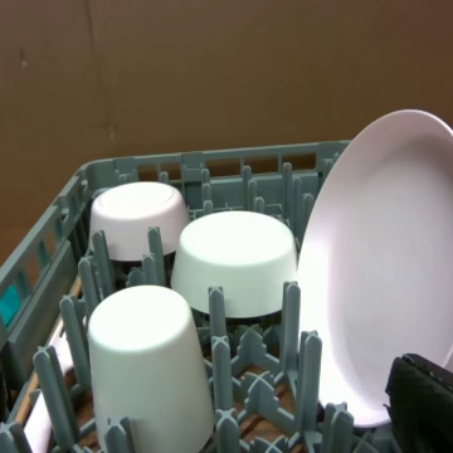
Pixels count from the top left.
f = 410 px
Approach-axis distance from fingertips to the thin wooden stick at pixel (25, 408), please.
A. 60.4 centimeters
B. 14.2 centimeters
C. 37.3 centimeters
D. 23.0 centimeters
B
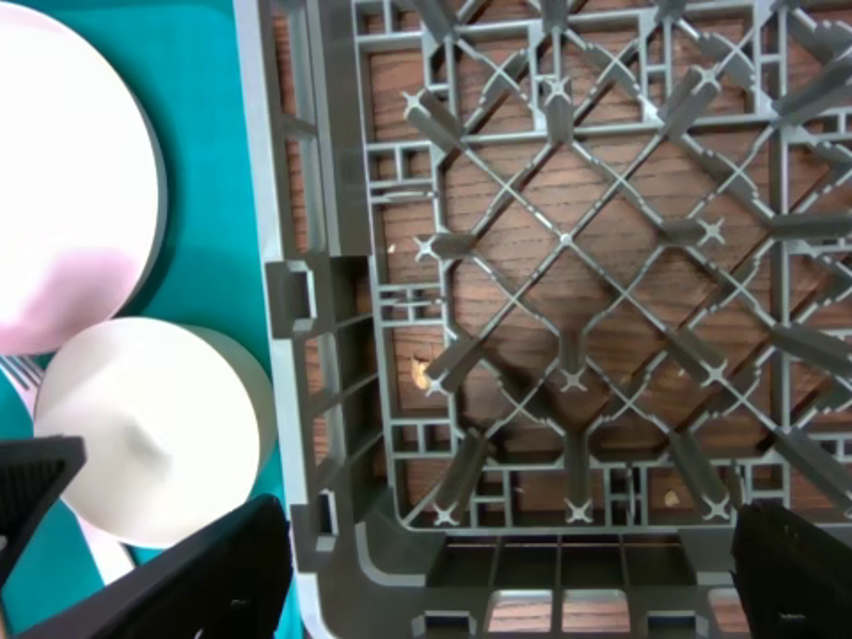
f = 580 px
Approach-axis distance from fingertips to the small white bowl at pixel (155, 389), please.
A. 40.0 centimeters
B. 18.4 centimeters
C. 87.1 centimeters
B
